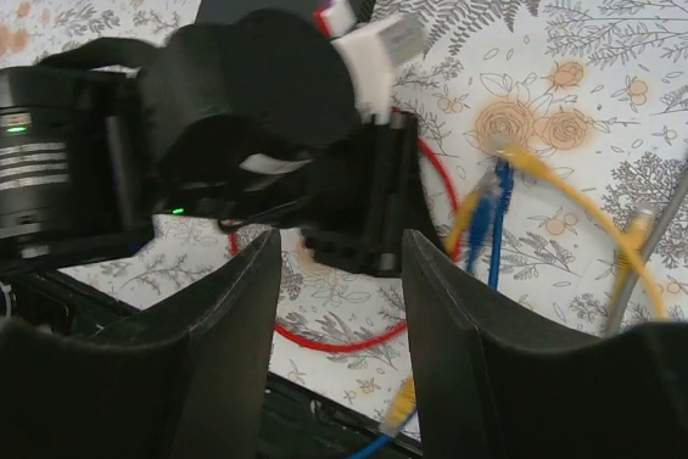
(1) Distance from the end of the fingers to the yellow plug near (406, 401), please. Use meters.
Solution: 0.249
